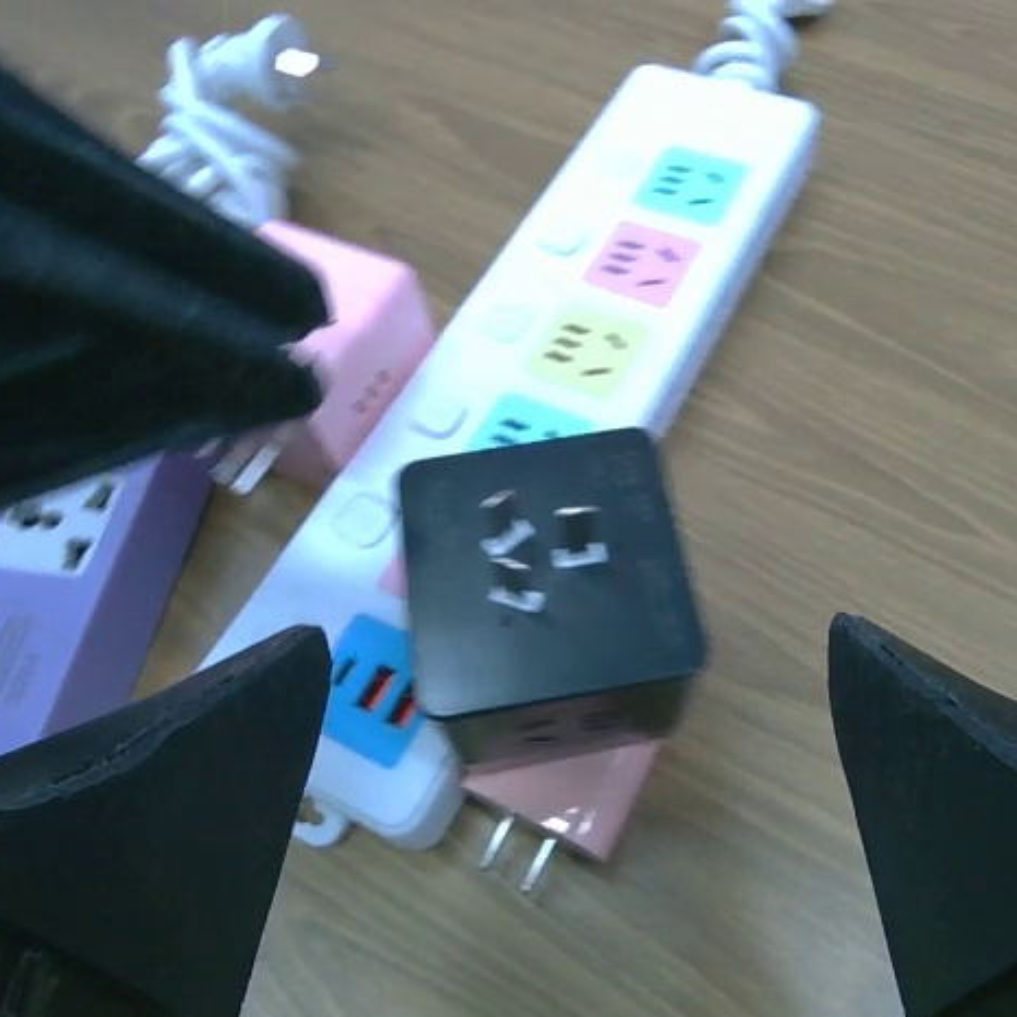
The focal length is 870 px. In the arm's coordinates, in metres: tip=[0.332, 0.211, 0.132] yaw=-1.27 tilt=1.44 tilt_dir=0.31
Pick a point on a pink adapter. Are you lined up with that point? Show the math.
Pink adapter: at (613, 795)
Where the gripper would land if lowered straight down: (586, 694)
Offset right in the picture ≈ 0.002 m
Offset up in the picture ≈ -0.003 m
Picture right, in the arm's axes = (cos(yaw), sin(yaw)) = (cos(-1.27), sin(-1.27)) = (0.296, -0.955)
Picture up, in the arm's axes = (-sin(yaw), cos(yaw)) = (0.955, 0.296)
Move = offset right × picture right + offset up × picture up = 0.002 × (0.296, -0.955) + (-0.003) × (0.955, 0.296) = (-0.002, -0.003) m
Goal = tip + move = (0.332, 0.211) + (-0.002, -0.003) = (0.330, 0.208) m
Length of the move = √((-0.002)² + (-0.003)²) = 0.004 m
Lined up (within 0.02 m)? 0.004 < 0.02, so yes
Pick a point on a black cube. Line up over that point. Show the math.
Black cube: at (547, 593)
Where the gripper would land if lowered straight down: (586, 694)
Offset right in the picture ≈ -0.008 m
Offset up in the picture ≈ 0.021 m
Picture right, in the arm's axes = (cos(yaw), sin(yaw)) = (cos(-1.27), sin(-1.27)) = (0.296, -0.955)
Picture up, in the arm's axes = (-sin(yaw), cos(yaw)) = (0.955, 0.296)
Move = offset right × picture right + offset up × picture up = -0.008 × (0.296, -0.955) + 0.021 × (0.955, 0.296) = (0.018, 0.014) m
Goal = tip + move = (0.332, 0.211) + (0.018, 0.014) = (0.350, 0.225) m
Length of the move = √(0.018² + 0.014²) = 0.023 m
Lined up to begin with (within 0.02 m)? 0.023 ≥ 0.02, so no
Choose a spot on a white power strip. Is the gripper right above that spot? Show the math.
White power strip: at (646, 243)
Where the gripper would land if lowered straight down: (586, 694)
Offset right in the picture ≈ 0.017 m
Offset up in the picture ≈ 0.182 m
Picture right, in the arm's axes = (cos(yaw), sin(yaw)) = (cos(-1.27), sin(-1.27)) = (0.296, -0.955)
Picture up, in the arm's axes = (-sin(yaw), cos(yaw)) = (0.955, 0.296)
Move = offset right × picture right + offset up × picture up = 0.017 × (0.296, -0.955) + 0.182 × (0.955, 0.296) = (0.179, 0.038) m
Goal = tip + move = (0.332, 0.211) + (0.179, 0.038) = (0.511, 0.249) m
Length of the move = √(0.179² + 0.038²) = 0.183 m
Lined up (within 0.02 m)? 0.183 ≥ 0.02, so no
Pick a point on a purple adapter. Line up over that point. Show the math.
Purple adapter: at (55, 593)
Where the gripper would land if lowered straight down: (586, 694)
Offset right in the picture ≈ -0.158 m
Offset up in the picture ≈ 0.054 m
Picture right, in the arm's axes = (cos(yaw), sin(yaw)) = (cos(-1.27), sin(-1.27)) = (0.296, -0.955)
Picture up, in the arm's axes = (-sin(yaw), cos(yaw)) = (0.955, 0.296)
Move = offset right × picture right + offset up × picture up = -0.158 × (0.296, -0.955) + 0.054 × (0.955, 0.296) = (0.005, 0.167) m
Goal = tip + move = (0.332, 0.211) + (0.005, 0.167) = (0.337, 0.378) m
Length of the move = √(0.005² + 0.167²) = 0.167 m
Lined up to begin with (within 0.02 m)? 0.167 ≥ 0.02, so no
